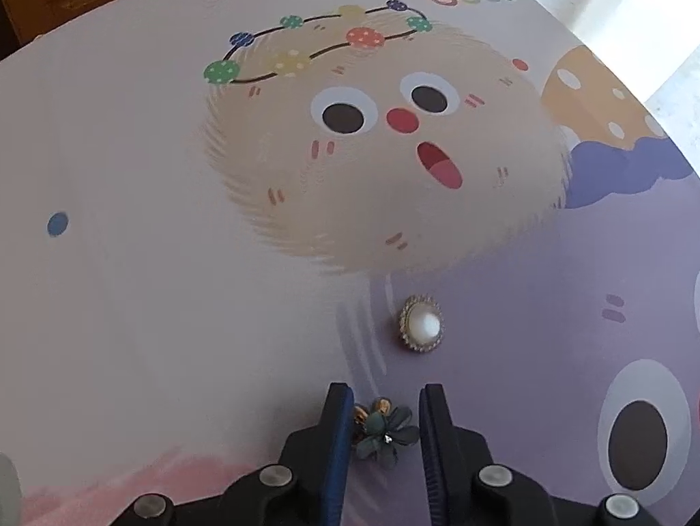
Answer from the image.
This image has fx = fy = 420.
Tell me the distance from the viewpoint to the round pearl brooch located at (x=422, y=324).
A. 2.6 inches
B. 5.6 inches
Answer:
B
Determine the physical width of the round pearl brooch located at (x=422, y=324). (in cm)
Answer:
1.6 centimeters
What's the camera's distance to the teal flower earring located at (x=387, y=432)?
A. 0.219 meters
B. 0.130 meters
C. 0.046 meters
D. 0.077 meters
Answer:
B
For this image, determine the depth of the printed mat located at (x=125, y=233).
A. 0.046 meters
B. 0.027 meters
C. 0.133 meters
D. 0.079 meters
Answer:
C
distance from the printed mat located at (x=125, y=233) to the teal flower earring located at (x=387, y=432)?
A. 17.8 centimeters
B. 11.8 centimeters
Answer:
B
